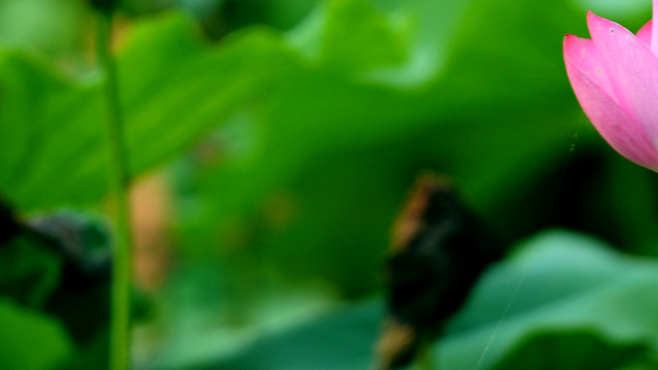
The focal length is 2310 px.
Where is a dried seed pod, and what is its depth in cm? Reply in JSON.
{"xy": [430, 266], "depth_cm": 123.8}
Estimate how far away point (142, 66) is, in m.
1.41
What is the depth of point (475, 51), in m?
1.64
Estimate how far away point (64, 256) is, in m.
1.33
